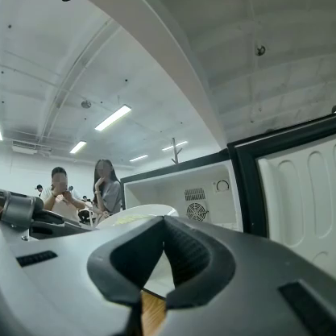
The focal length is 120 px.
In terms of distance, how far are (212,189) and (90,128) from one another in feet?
15.340

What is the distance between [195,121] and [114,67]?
11.560 ft

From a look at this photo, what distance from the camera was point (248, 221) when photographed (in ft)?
0.565

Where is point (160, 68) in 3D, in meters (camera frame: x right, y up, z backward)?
(-0.167, 2.168, -2.169)

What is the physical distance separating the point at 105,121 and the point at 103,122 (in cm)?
9.3

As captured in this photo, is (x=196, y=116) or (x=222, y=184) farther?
(x=196, y=116)

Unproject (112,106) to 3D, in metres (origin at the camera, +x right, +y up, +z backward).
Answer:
(-1.609, 1.752, -3.049)

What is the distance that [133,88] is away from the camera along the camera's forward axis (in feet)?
8.486

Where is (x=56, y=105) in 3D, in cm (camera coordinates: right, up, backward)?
(-282.6, 150.7, -214.1)

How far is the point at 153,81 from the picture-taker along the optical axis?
2.493 m

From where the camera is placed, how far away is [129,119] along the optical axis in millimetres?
3790

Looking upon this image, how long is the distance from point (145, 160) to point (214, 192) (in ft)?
20.370

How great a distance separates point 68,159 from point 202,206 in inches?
238.00

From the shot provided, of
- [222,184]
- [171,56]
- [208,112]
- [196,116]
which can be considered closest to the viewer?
[222,184]

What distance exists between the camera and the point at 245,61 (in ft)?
6.433

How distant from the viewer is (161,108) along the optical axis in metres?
3.549

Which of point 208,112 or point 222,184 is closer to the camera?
point 222,184

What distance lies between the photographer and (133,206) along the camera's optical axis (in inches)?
17.50

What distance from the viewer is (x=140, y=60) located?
1861 mm

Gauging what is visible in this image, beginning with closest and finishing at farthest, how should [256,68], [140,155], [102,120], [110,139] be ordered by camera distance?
1. [256,68]
2. [102,120]
3. [110,139]
4. [140,155]

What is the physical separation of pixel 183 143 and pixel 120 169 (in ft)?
11.501

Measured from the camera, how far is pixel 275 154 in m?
0.154

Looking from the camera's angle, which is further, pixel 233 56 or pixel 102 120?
pixel 102 120
